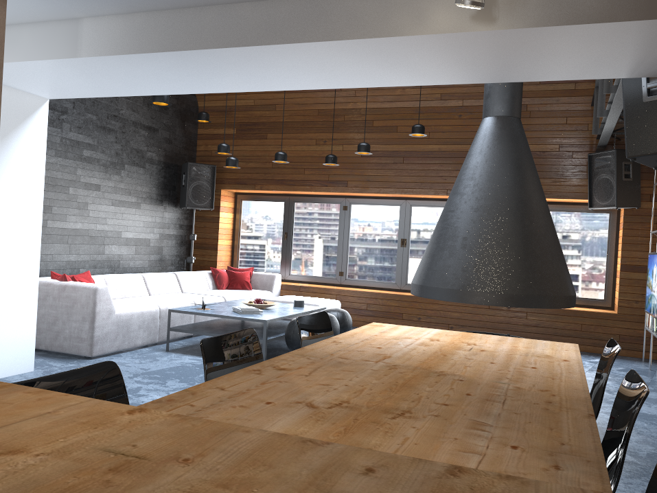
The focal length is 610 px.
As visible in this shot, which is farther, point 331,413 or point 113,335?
point 113,335

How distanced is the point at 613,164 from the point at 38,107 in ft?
20.0

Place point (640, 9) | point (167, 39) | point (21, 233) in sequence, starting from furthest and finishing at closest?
point (21, 233) → point (167, 39) → point (640, 9)

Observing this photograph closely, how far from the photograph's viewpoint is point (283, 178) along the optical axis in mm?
9362

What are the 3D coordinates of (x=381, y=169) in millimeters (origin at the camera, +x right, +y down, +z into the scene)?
(765, -1118, 8819)

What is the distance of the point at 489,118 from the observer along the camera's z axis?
4.51m

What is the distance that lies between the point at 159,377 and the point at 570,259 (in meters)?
5.83

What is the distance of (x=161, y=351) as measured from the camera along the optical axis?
244 inches

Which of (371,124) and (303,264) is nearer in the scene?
(371,124)

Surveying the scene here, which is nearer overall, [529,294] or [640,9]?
[640,9]

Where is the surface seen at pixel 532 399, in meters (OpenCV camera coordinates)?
(0.67, 0.51, 2.01)

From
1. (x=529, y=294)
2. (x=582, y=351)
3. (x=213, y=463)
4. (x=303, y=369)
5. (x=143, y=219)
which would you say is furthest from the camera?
(x=143, y=219)

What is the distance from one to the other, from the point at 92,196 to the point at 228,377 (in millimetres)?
6388

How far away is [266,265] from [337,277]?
1.26 m

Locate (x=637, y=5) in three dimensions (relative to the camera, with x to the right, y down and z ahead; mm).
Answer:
(1342, -1049, 2652)

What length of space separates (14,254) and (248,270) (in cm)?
466

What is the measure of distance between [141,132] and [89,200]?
54.8 inches

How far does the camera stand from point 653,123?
11.6ft

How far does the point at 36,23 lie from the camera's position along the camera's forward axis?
12.7 ft

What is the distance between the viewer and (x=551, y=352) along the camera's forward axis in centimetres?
303

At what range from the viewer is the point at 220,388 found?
1906 mm

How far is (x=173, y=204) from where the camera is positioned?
30.9 ft

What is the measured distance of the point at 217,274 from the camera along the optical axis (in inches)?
346
